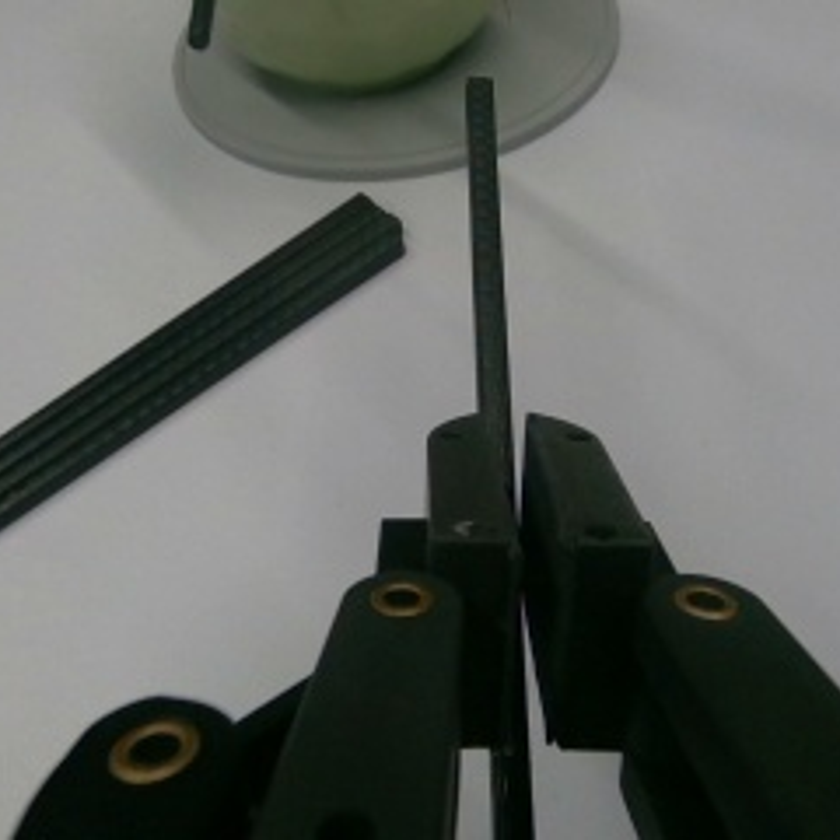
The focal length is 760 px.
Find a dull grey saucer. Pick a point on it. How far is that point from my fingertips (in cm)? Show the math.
Where the fingertips would meet: pixel (489, 464), depth ≈ 11.2 cm
Dull grey saucer: pixel (302, 131), depth ≈ 24.4 cm
Ahead = object depth − fingertip depth = 24.4 − 11.2 = 13.2 cm
Right of the fingertips ≈ -5.0 cm
Down from the fingertips ≈ -9.9 cm
Distance = √(ahead² + right² + down²) = √(13.2² + (-5.0)² + (-9.9)²) = 17.2 cm
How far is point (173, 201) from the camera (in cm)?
23.9
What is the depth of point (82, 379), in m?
0.196
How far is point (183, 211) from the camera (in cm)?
23.6
